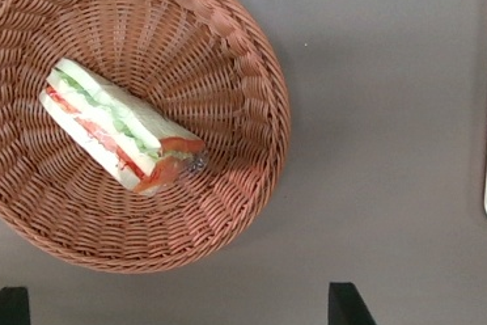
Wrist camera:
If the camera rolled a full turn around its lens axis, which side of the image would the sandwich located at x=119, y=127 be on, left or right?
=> Left.
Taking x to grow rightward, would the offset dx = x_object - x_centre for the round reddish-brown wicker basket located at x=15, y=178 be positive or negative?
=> Negative.
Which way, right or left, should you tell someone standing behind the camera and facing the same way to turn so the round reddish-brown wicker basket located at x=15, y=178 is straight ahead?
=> Left.
